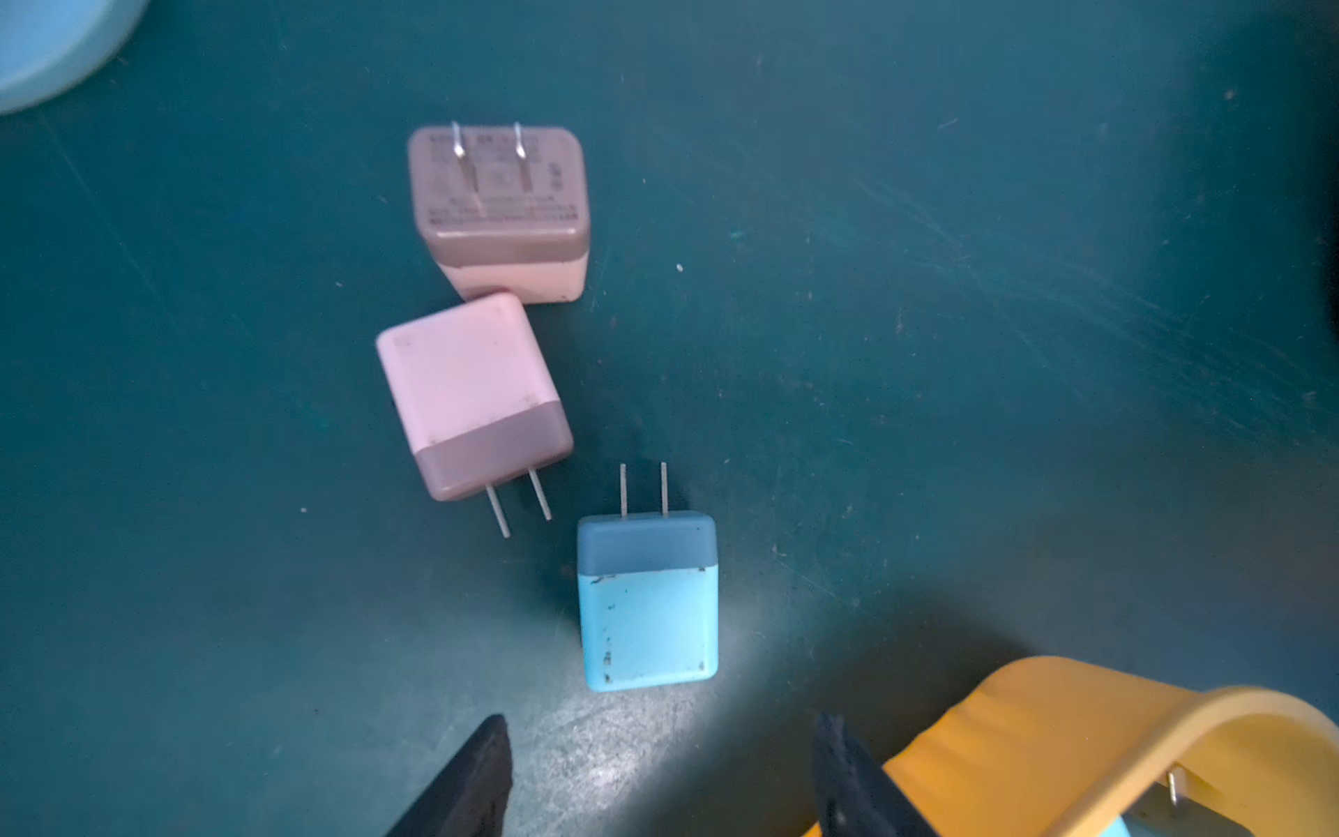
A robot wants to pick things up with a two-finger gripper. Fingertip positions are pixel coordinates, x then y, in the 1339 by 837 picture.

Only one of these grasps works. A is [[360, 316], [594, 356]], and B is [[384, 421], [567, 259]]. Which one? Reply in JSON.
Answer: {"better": "A", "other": "finger_hits_object"}

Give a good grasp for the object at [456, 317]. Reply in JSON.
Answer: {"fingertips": [[351, 319], [596, 353]]}

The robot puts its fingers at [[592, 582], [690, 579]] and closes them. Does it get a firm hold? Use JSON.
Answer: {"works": false, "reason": "too_narrow"}

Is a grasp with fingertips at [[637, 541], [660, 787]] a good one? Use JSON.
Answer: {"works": false, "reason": "finger_hits_object"}

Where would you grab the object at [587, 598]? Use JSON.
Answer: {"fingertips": [[542, 586], [735, 575]]}

